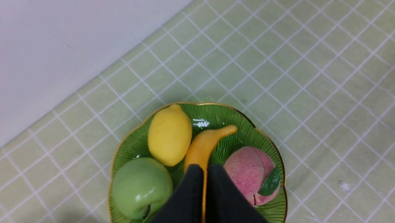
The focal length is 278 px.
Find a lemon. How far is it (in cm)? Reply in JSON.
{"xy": [169, 134], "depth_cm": 36.8}
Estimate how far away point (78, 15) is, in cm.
35.0
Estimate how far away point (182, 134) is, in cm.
37.5
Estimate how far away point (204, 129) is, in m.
0.43
